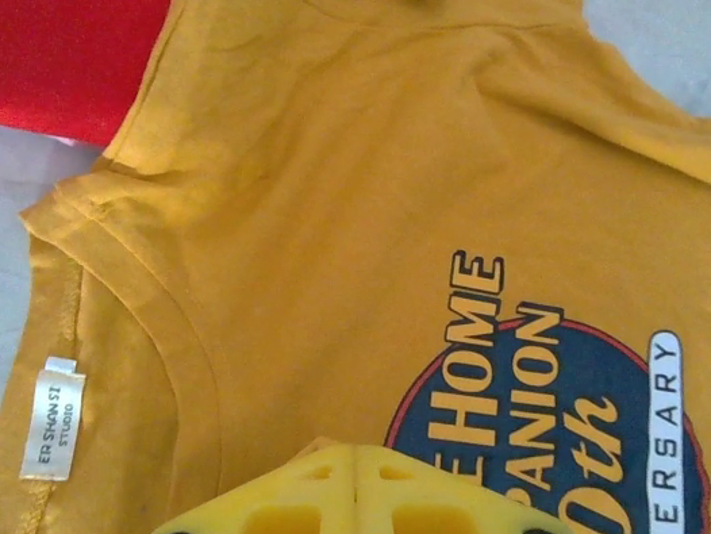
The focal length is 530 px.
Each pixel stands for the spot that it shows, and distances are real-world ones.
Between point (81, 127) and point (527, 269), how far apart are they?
0.643ft

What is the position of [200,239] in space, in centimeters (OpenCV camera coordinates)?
(-6.4, -1.1, 21.9)

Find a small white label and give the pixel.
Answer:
(52, 418)

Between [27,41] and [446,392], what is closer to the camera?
[27,41]

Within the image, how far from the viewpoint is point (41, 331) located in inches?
7.98

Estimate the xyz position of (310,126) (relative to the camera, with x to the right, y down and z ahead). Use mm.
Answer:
(-20, -63, 238)

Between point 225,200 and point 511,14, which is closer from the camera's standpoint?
point 225,200

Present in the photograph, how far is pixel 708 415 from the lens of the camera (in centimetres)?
25.6

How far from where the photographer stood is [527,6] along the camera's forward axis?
0.900 feet

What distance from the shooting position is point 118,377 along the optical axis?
20.3cm

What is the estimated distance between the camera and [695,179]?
0.920 feet

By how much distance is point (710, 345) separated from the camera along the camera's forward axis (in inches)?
10.38

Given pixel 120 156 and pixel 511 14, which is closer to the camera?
pixel 120 156

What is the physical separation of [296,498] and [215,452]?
0.481ft

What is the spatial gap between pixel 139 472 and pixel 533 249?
0.20m

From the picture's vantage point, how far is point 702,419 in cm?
25.5

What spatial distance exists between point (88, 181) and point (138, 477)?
0.11 metres

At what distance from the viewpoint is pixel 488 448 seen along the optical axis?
9.09 inches
